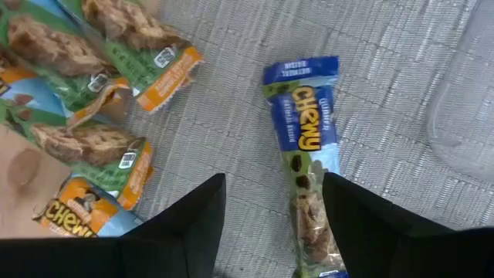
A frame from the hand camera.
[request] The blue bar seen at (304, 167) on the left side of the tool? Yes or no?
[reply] No
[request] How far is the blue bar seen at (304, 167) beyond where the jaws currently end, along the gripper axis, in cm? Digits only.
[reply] 2.7
